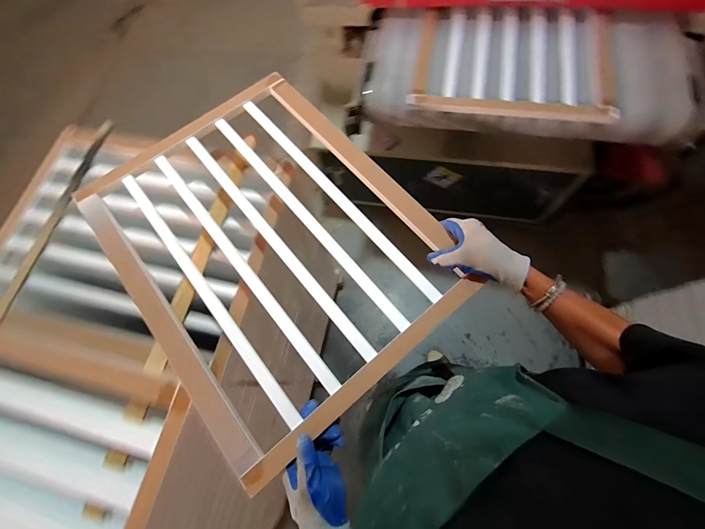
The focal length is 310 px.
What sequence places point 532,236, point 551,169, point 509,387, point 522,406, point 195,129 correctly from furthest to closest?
point 532,236 > point 551,169 > point 195,129 > point 509,387 > point 522,406

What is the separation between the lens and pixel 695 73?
2.498 ft

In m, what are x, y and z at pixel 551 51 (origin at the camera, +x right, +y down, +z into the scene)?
(0.520, -0.558, 0.823)

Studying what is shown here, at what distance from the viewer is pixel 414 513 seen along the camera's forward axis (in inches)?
10.65

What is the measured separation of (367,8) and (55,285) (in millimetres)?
1121

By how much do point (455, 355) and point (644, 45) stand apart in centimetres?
123.2

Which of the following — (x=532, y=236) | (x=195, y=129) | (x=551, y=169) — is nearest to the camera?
(x=195, y=129)

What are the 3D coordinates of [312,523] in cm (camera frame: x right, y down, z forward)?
(-4.9, 32.0, 38.8)

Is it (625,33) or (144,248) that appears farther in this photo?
(625,33)

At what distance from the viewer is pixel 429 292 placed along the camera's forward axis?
0.499 meters

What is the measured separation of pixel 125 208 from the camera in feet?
2.189

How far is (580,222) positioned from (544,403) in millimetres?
1332

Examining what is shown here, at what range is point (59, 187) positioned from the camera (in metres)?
0.776

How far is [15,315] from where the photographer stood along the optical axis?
65.5cm

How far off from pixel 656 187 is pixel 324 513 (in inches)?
54.16

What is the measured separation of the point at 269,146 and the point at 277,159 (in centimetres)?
4.2

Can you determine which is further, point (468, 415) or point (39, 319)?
point (39, 319)

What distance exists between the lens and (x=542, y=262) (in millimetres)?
1504

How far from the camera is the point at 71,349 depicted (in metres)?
0.666

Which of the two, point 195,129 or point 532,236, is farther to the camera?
point 532,236

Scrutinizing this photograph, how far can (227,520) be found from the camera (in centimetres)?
72.9

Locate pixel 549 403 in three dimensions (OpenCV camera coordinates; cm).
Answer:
(16.3, 11.5, 25.9)

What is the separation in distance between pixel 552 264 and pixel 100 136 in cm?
175.5
